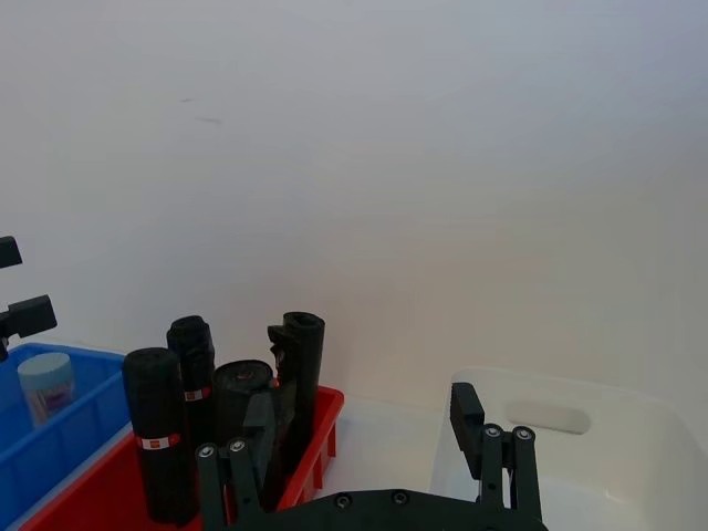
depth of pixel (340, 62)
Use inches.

18.5

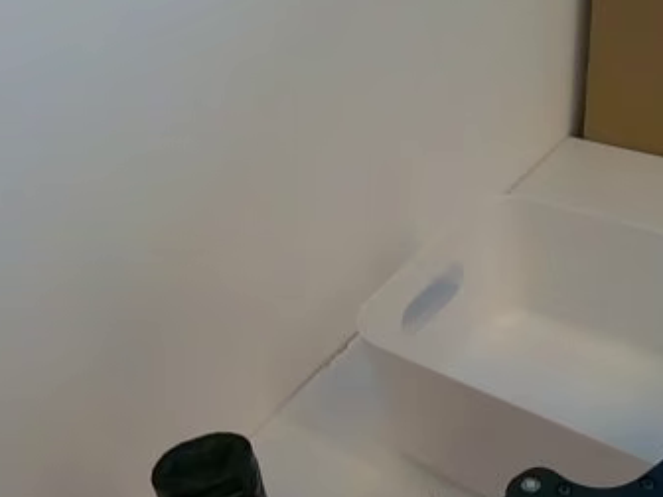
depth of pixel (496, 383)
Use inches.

23.6

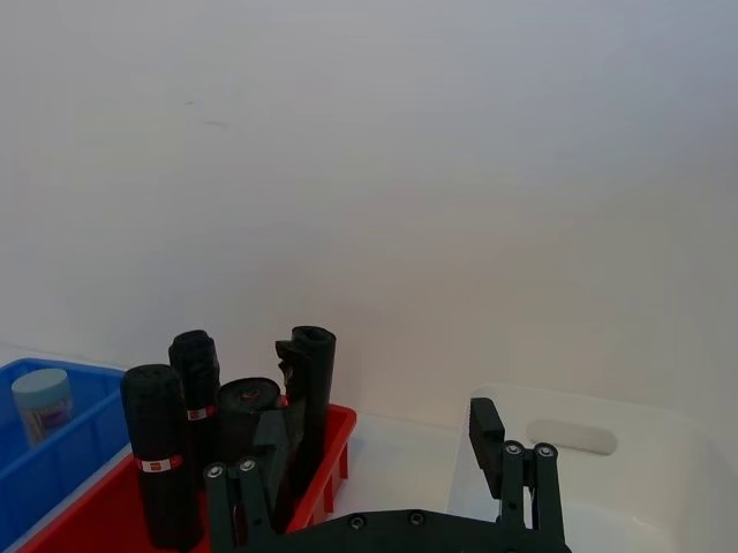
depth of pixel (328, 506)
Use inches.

16.7

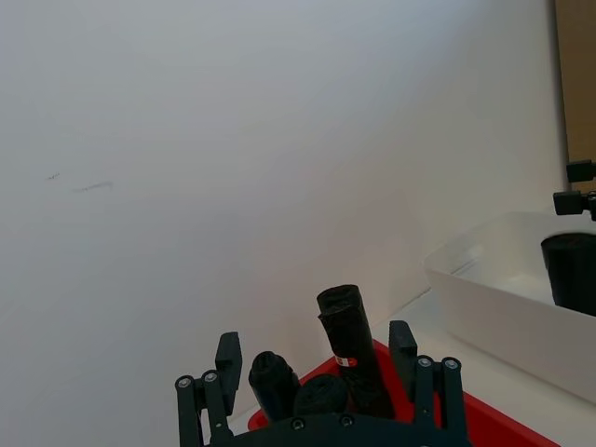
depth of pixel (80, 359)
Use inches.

16.1

